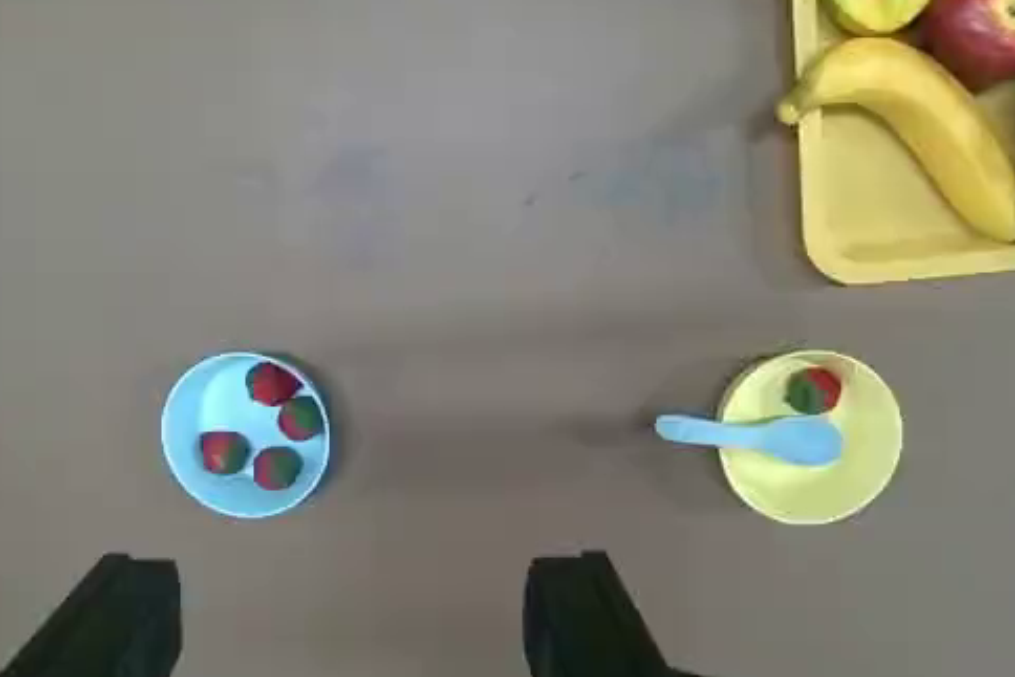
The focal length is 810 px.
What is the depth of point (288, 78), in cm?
57.3
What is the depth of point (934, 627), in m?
0.595
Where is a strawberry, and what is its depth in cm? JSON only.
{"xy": [271, 384], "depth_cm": 57.3}
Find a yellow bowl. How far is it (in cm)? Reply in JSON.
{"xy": [804, 495], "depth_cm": 55.9}
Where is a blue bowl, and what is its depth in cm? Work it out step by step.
Location: (206, 401)
Endpoints: (162, 434), (328, 434)
Size in the image = 328 - 162 = 166 px
Real size ≈ 11.6 cm
Distance from the camera = focal length * real size / size in the image = 810 * 11.6 / 166 = 56.6 cm
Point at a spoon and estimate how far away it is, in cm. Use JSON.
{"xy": [793, 441], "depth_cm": 55.2}
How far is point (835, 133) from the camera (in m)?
0.547
